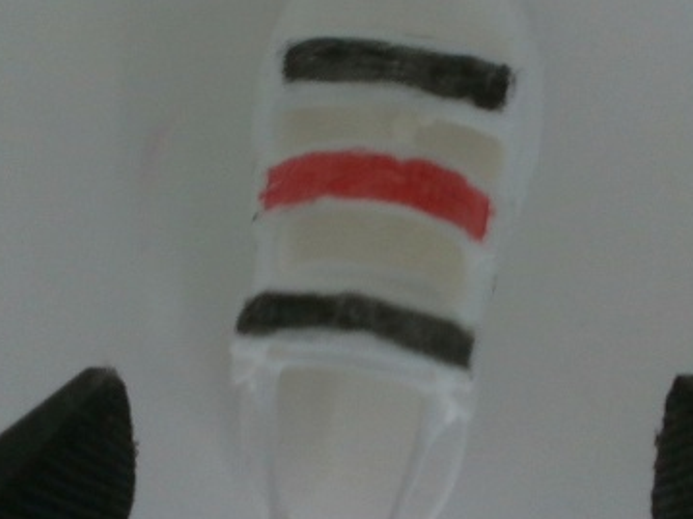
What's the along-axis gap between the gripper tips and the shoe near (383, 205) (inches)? around 1.5 in
